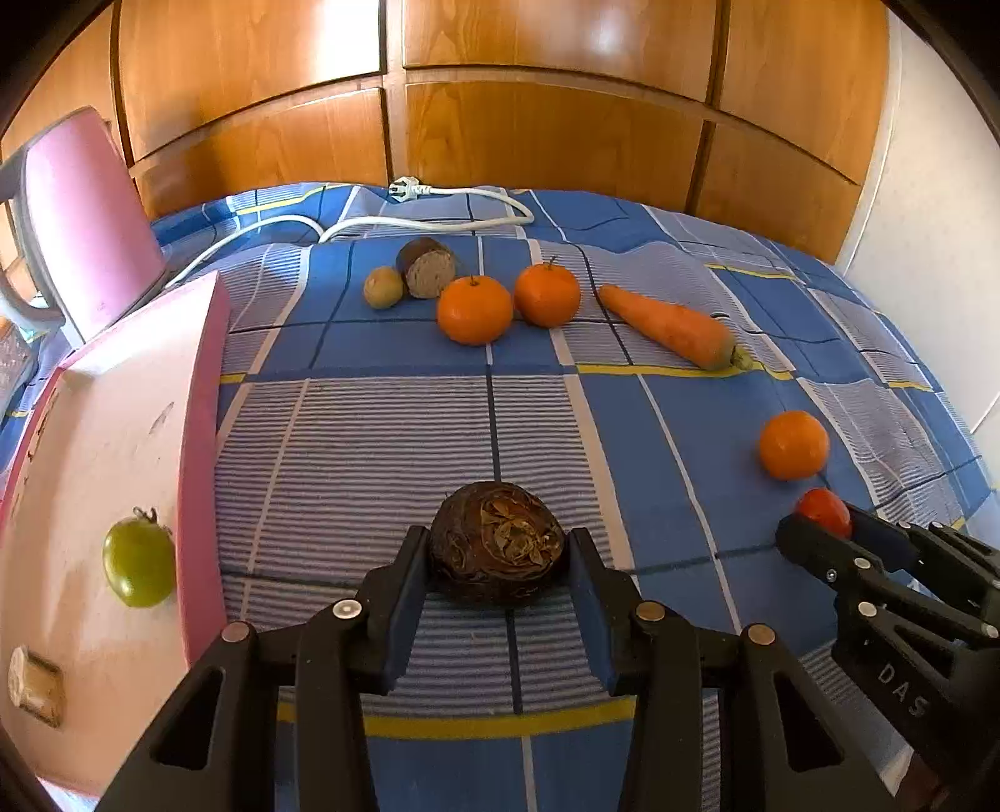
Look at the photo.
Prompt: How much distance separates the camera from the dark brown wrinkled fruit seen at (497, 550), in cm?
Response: 10 centimeters.

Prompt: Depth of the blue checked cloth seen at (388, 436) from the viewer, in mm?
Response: 157 millimeters.

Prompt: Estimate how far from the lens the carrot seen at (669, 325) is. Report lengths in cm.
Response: 20 centimeters.

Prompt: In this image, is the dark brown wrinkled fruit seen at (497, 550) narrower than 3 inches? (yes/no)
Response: Yes.

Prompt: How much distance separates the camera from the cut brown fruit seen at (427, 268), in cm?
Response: 22 centimeters.

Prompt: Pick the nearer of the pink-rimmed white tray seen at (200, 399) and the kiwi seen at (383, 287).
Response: The pink-rimmed white tray.

